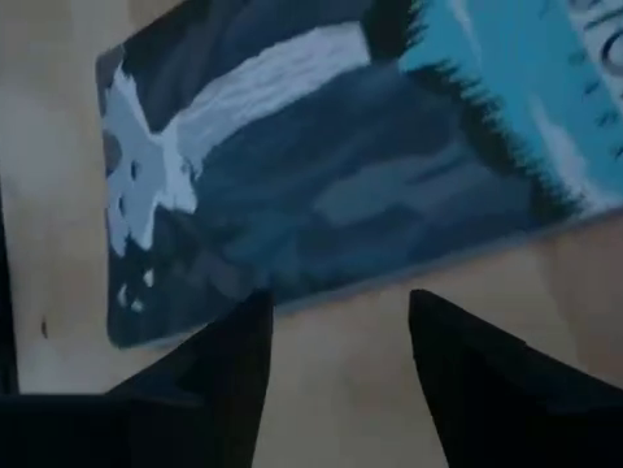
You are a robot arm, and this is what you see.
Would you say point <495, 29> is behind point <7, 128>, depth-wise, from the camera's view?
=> no
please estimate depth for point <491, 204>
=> 13.8 cm from the camera.
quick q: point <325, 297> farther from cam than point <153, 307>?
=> no
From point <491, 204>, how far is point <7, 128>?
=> Looks like 27.8 cm.
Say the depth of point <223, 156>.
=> Roughly 18.1 cm from the viewpoint.
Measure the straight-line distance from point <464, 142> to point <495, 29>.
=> I get 4.1 cm.
